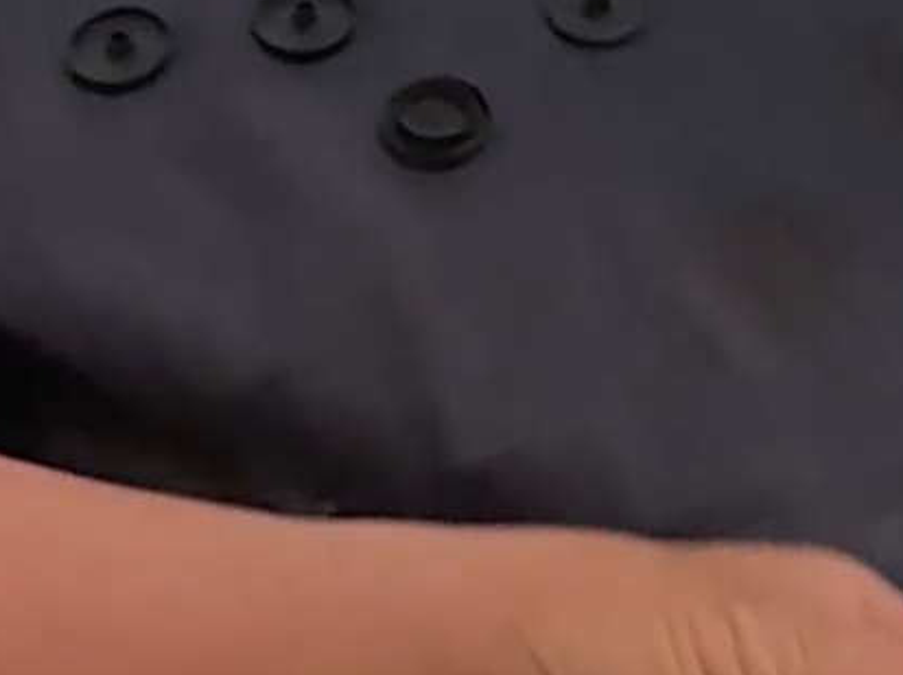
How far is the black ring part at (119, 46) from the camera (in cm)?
46.6
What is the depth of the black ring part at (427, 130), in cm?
44.3
